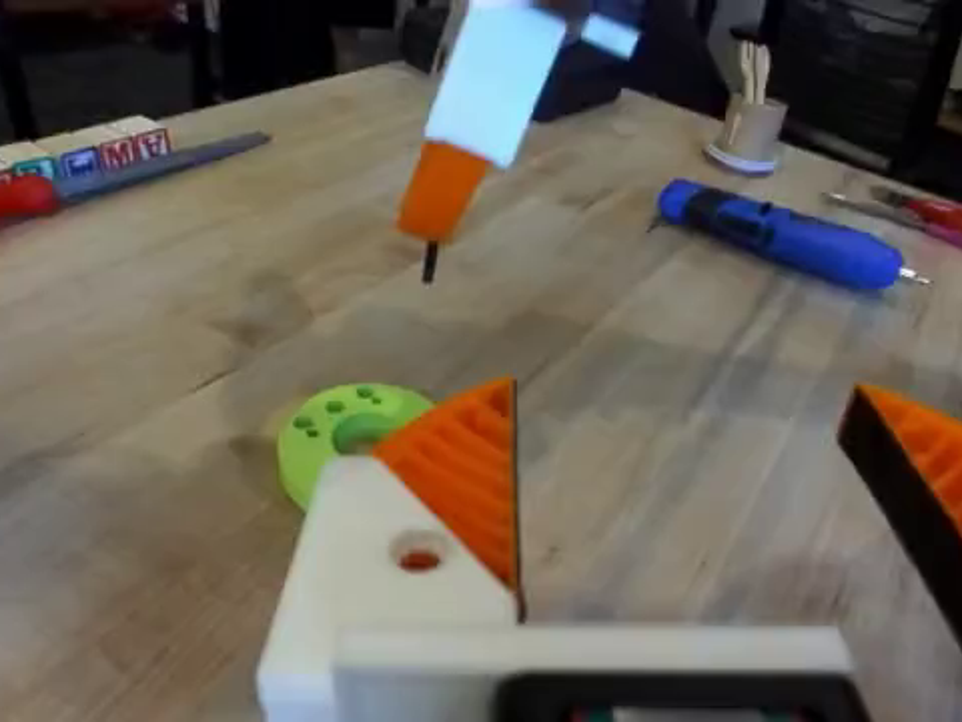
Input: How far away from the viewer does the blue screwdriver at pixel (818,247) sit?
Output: 60.1 centimetres
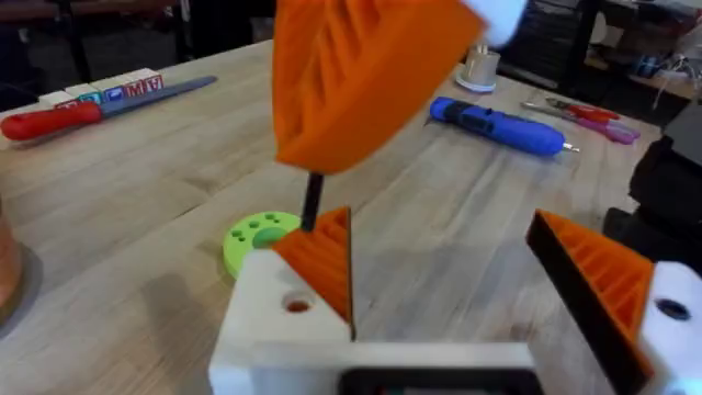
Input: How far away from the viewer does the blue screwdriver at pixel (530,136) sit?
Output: 59.3 centimetres
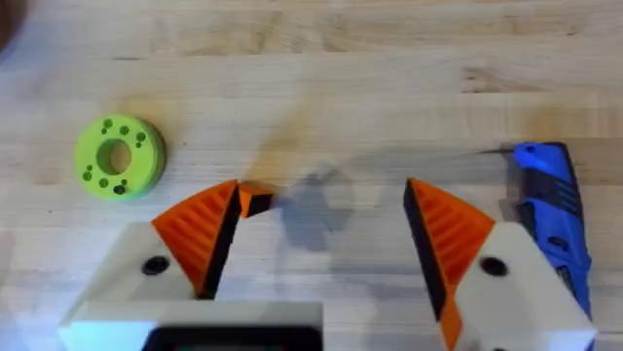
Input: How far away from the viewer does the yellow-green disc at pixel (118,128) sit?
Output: 36.4 centimetres
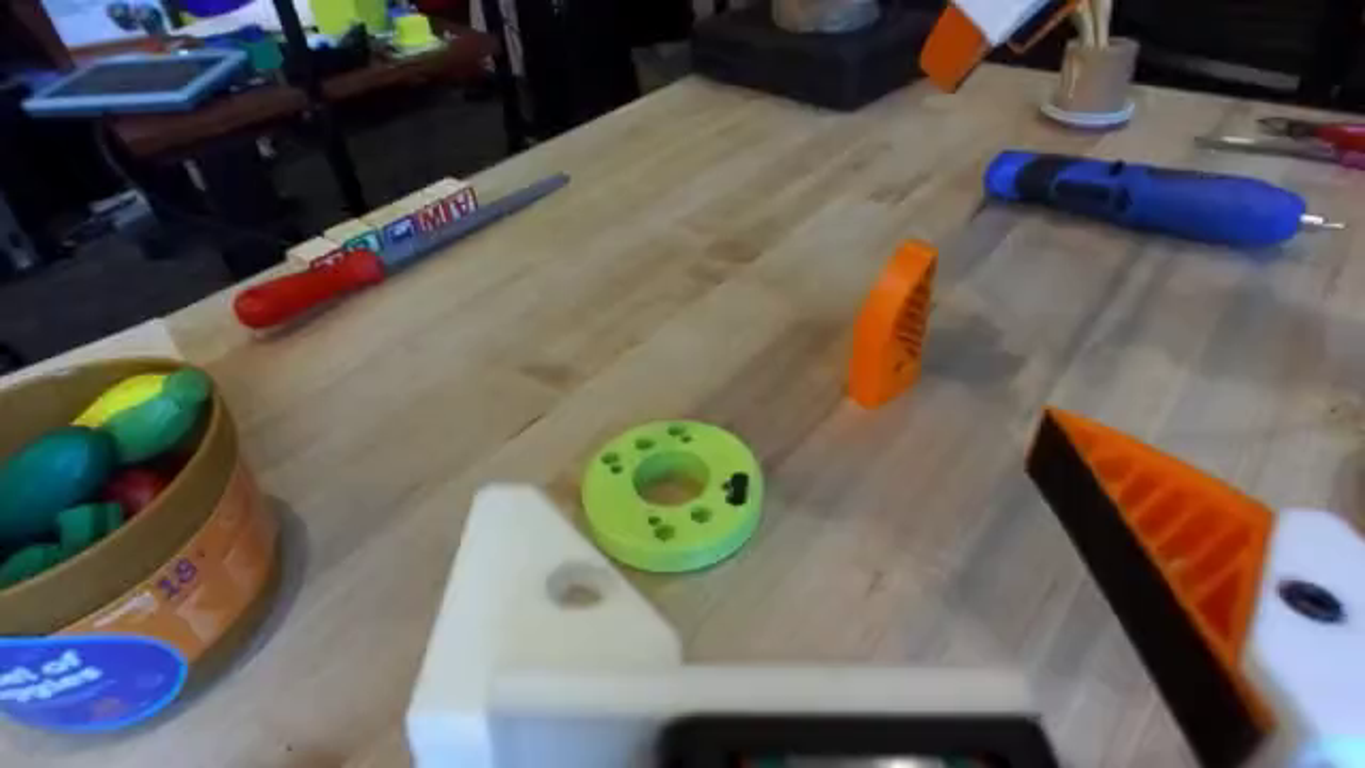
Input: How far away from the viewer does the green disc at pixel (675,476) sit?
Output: 40.3 centimetres
